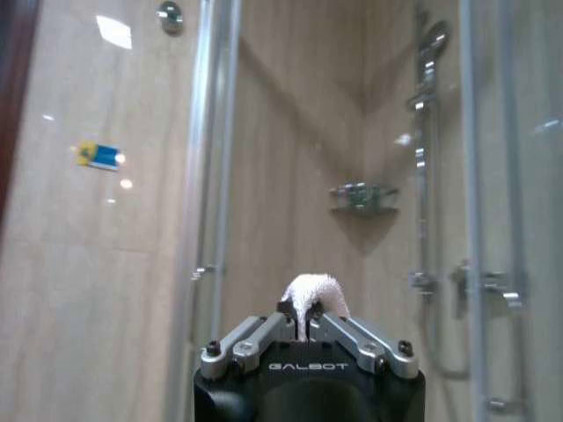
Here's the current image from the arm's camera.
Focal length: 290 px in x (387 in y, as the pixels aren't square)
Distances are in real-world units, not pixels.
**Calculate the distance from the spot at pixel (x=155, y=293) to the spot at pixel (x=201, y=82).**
65.1 cm.

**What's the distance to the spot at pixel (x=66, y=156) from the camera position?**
97.8 cm.

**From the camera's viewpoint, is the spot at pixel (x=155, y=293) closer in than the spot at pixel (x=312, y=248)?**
Yes.

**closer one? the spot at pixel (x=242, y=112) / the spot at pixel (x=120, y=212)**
The spot at pixel (x=120, y=212).

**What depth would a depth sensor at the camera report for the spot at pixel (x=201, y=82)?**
117.6 cm.

